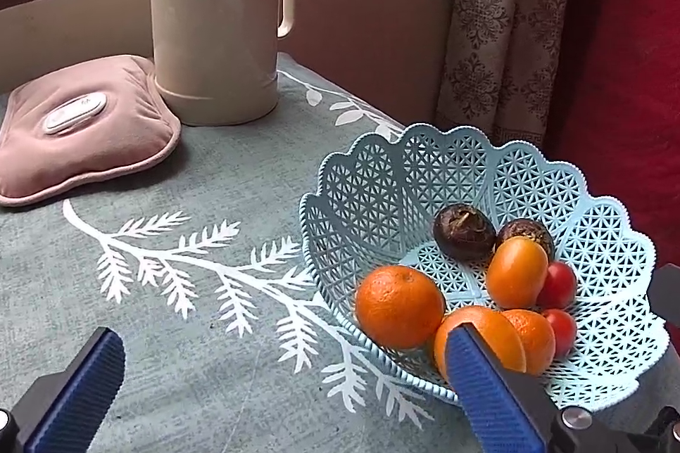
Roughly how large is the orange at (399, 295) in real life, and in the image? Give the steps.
Actual size: about 3.6 cm
Edge pixels: (399, 265), (399, 348)
Apparent size = 348 - 265 = 83 px
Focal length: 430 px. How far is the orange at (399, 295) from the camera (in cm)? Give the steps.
Distance from the camera = focal length * actual size / apparent size = 430 * 3.6 / 83 = 18.7 cm
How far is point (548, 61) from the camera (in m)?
0.768
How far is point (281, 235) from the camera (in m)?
0.277
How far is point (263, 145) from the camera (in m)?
0.357
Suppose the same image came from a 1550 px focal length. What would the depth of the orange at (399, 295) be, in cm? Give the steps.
Distance from the camera = focal length * actual size / apparent size = 1550 * 3.6 / 83 = 67.2 cm
